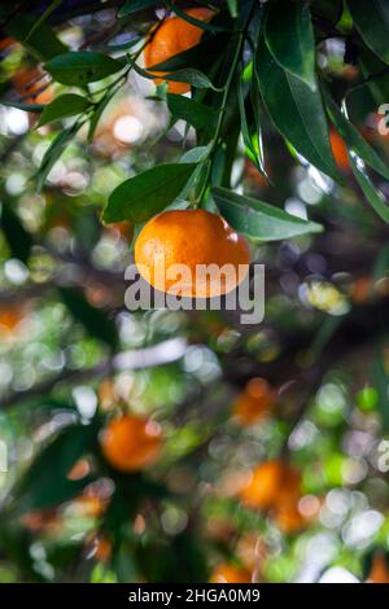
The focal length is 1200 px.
Say the depth of the green leaf at column 296, row 112.
60.8 cm
I want to know how far the spot at column 289, row 29 is from the orange fruit at column 191, row 254.
12.2 cm
I'd like the distance from the camera to the orange fruit at column 191, row 254.
61.3 cm
How far into the scene is the spot at column 69, row 66, counting from the camera?
63.3 cm
How much distance separates the camera from the spot at column 289, row 29?
58.2 cm
